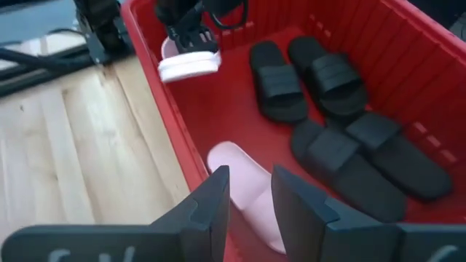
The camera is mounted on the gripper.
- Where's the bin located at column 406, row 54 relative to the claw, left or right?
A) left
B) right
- B) right
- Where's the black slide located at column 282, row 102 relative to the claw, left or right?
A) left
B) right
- B) right
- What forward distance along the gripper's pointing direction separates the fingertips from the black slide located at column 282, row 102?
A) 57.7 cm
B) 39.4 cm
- B) 39.4 cm
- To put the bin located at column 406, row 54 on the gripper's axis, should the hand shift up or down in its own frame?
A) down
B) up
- B) up
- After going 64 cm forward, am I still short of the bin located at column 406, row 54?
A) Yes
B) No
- B) No
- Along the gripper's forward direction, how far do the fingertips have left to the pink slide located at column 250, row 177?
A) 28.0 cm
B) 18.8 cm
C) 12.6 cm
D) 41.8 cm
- A) 28.0 cm
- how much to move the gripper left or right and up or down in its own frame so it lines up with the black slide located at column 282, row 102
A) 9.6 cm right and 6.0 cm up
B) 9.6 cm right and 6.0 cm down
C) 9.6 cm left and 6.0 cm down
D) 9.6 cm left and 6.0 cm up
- B) 9.6 cm right and 6.0 cm down
